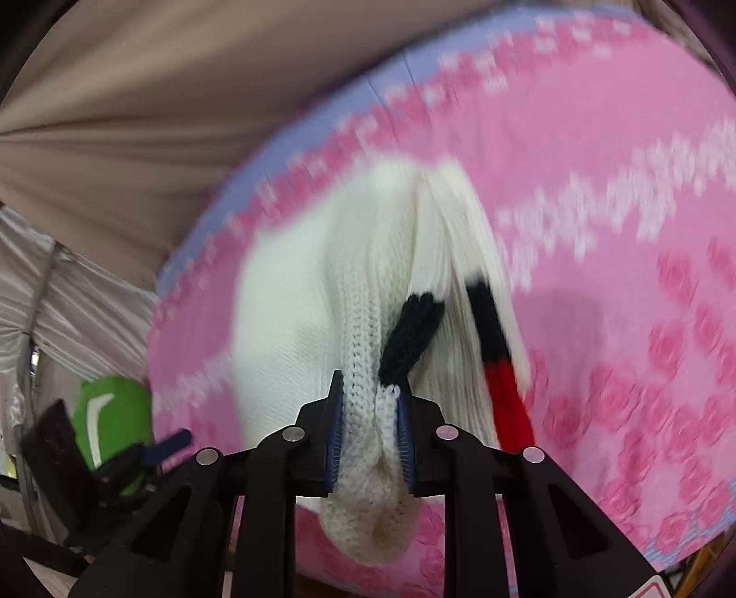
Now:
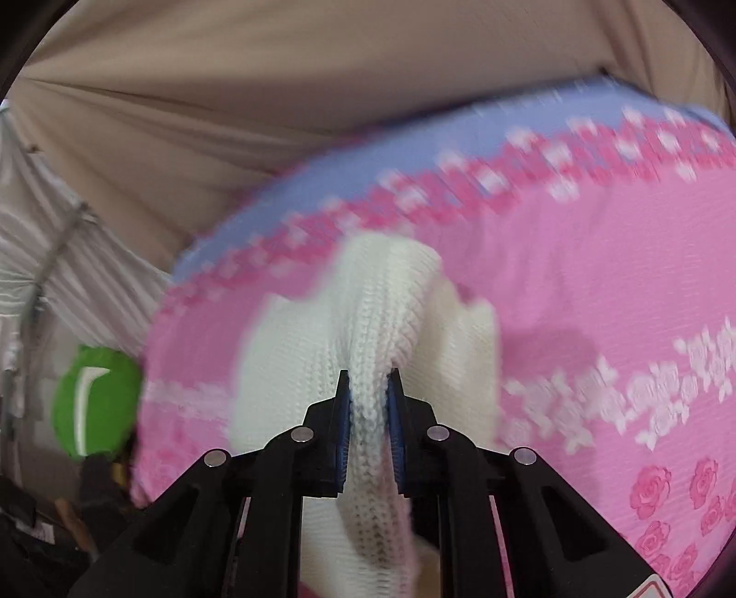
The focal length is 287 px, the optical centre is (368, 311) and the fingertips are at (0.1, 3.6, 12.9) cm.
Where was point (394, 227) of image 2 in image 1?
[358, 153]
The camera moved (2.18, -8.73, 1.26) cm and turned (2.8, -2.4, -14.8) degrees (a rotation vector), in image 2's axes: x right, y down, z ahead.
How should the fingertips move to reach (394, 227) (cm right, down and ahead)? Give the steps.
Match in image 1: (358, 153)
Lens distortion: too large to triangulate
Estimated depth ≈ 34.1 cm
Right of the camera ≈ 3.2 cm
Down from the camera ≈ -10.4 cm
Offset = (right, down, depth) - fingertips = (3.2, -10.4, 34.1) - (0.1, 3.6, 12.9) = (3.1, -14.0, 21.2) cm
Between the fingers? no
